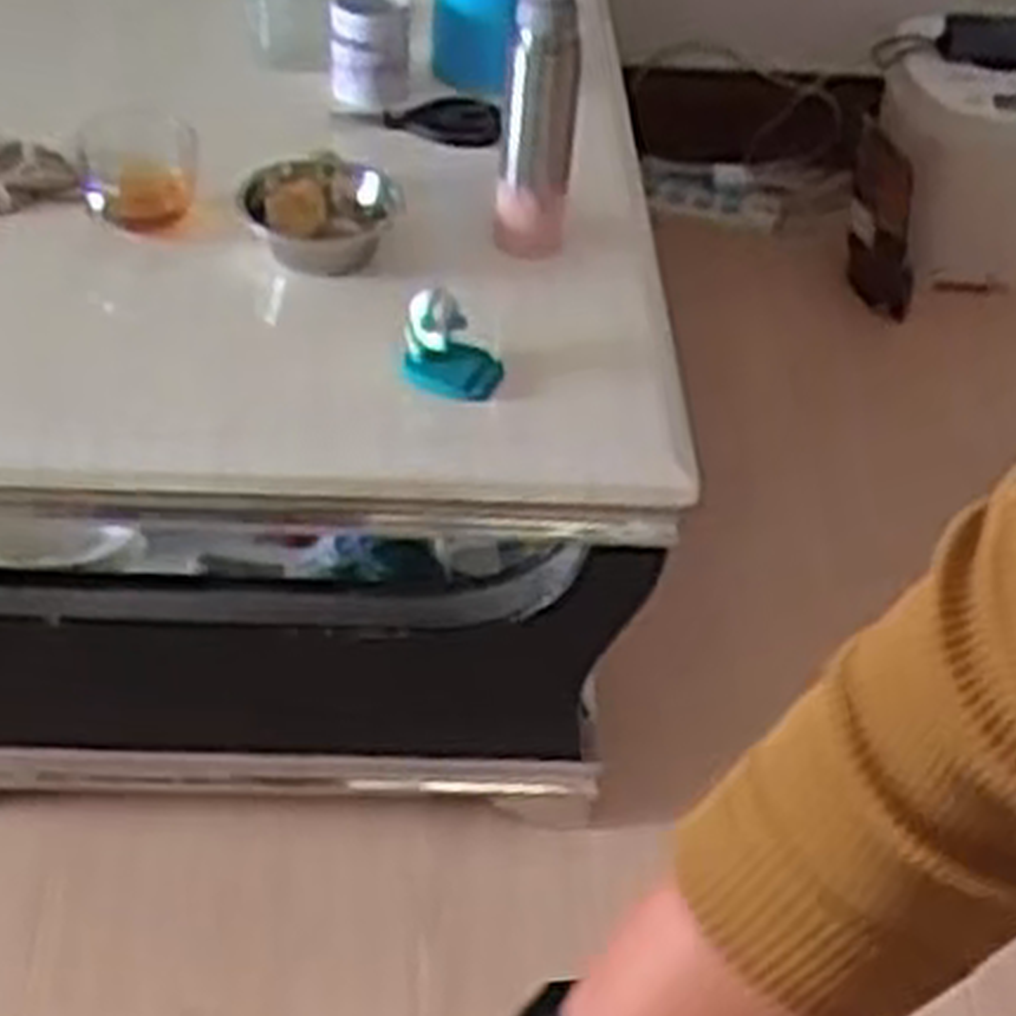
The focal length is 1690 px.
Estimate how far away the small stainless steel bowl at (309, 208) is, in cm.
152.0
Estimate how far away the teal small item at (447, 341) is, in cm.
138.4
